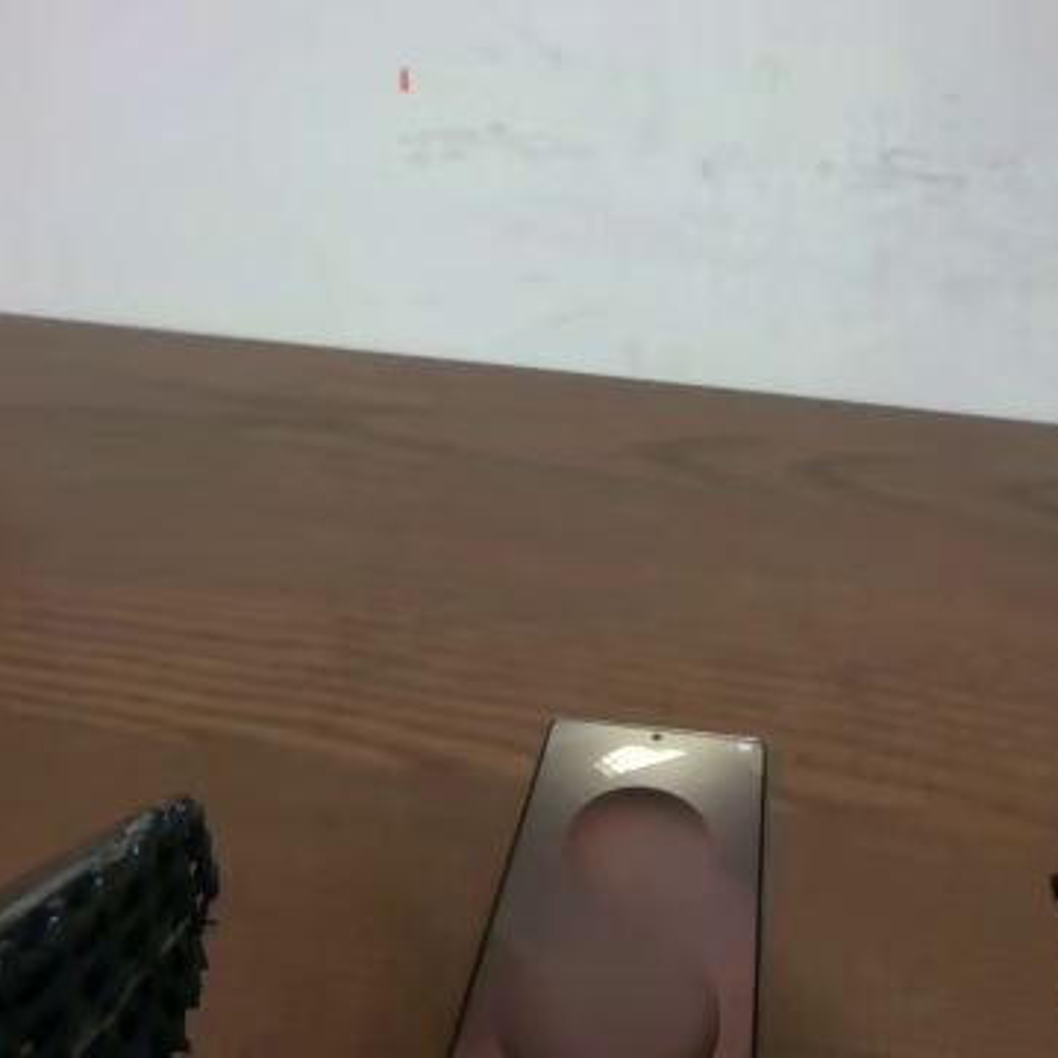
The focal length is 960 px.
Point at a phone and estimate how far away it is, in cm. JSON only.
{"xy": [618, 950], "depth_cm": 27.3}
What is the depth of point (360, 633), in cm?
38.2
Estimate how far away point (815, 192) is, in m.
0.548
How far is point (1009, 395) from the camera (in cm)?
60.3
